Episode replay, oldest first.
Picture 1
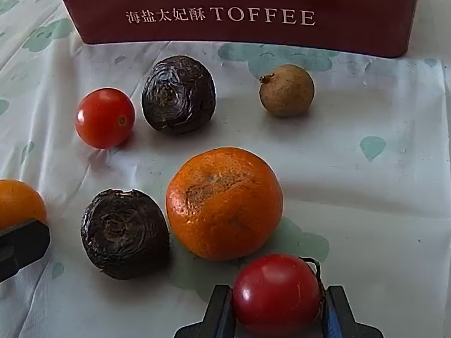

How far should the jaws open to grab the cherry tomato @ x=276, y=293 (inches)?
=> 1.1 inches
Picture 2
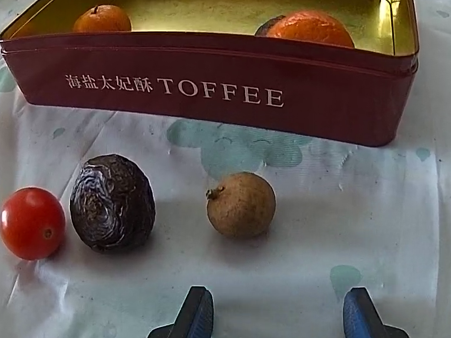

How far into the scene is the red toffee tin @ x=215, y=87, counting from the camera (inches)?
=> 6.2 inches
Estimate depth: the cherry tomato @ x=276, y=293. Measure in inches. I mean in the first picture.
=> 4.2 inches
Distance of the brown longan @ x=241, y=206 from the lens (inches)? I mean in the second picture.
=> 5.0 inches
